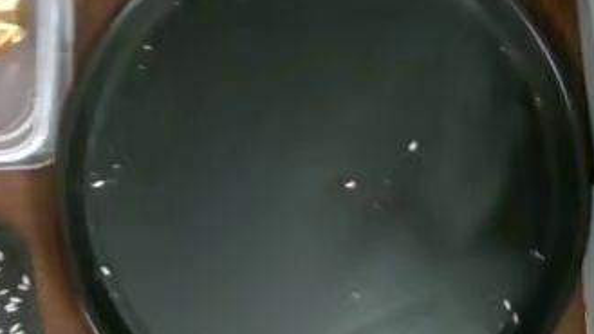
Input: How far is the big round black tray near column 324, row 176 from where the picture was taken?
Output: 40.1 cm
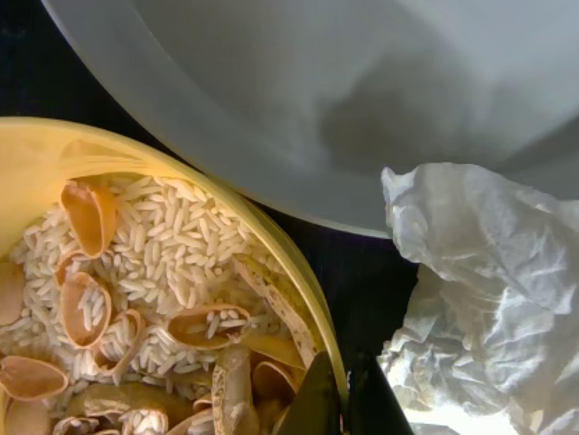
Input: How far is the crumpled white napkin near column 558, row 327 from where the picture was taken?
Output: 7.5 cm
